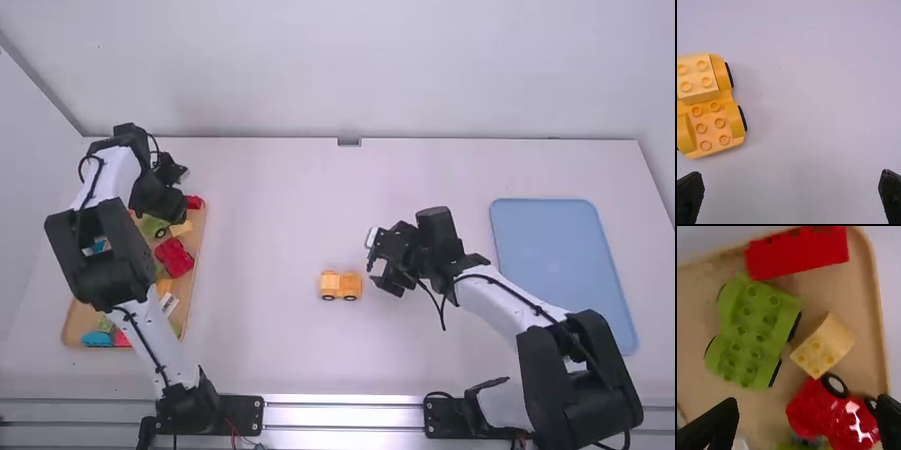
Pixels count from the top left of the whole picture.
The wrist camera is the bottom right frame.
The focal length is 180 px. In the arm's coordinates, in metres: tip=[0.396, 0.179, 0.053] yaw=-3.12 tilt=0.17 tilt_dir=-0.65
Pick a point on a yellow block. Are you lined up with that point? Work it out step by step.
Yellow block: at (823, 346)
Spot straight below the gripper: (816, 359)
Error right in the picture ~ 0.005 m
Error up in the picture ~ 0.011 m
Picture right, in the arm's axes = (cos(yaw), sin(yaw)) = (cos(-3.12), sin(-3.12)) = (-1.000, -0.022)
Picture up, in the arm's axes = (-sin(yaw), cos(yaw)) = (0.022, -1.000)
Move = error right * picture right + error up * picture up = 0.005 * (-1.000, -0.022) + 0.011 * (0.022, -1.000) = (-0.005, -0.011) m
Target = tip + move = (0.396, 0.179) + (-0.005, -0.011) = (0.391, 0.168) m
Length of the move = sqrt((-0.005)**2 + (-0.011)**2) = 0.012 m
Lined up (within 0.02 m)? 0.012 < 0.02, so yes
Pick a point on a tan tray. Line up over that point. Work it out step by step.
Tan tray: at (879, 319)
Spot straight below the gripper: (816, 359)
Error right in the picture ~ 0.051 m
Error up in the picture ~ 0.029 m
Picture right, in the arm's axes = (cos(yaw), sin(yaw)) = (cos(-3.12), sin(-3.12)) = (-1.000, -0.022)
Picture up, in the arm's axes = (-sin(yaw), cos(yaw)) = (0.022, -1.000)
Move = error right * picture right + error up * picture up = 0.051 * (-1.000, -0.022) + 0.029 * (0.022, -1.000) = (-0.050, -0.030) m
Target = tip + move = (0.396, 0.179) + (-0.050, -0.030) = (0.346, 0.149) m
Length of the move = sqrt((-0.050)**2 + (-0.030)**2) = 0.058 m
Lined up before moving (within 0.02 m)? 0.058 >= 0.02, so no
